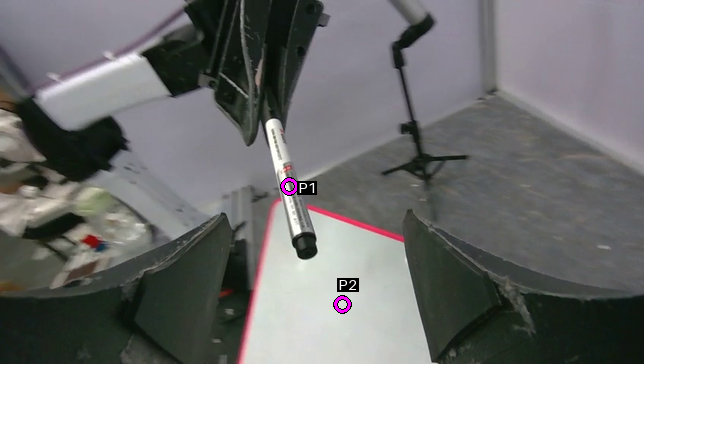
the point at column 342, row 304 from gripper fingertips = 271 mm
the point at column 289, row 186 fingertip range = 24 mm
